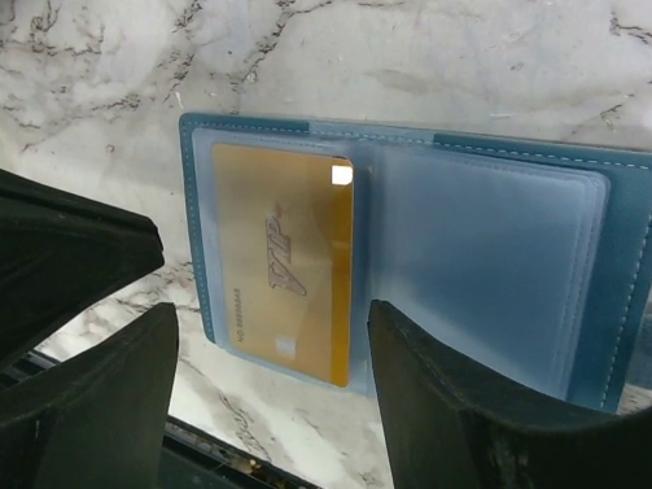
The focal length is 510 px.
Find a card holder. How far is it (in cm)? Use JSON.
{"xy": [486, 236], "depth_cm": 13.8}
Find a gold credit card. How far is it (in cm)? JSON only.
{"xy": [284, 202], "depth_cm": 17.1}
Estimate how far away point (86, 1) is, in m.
0.203
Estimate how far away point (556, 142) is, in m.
0.132
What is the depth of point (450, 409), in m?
0.072
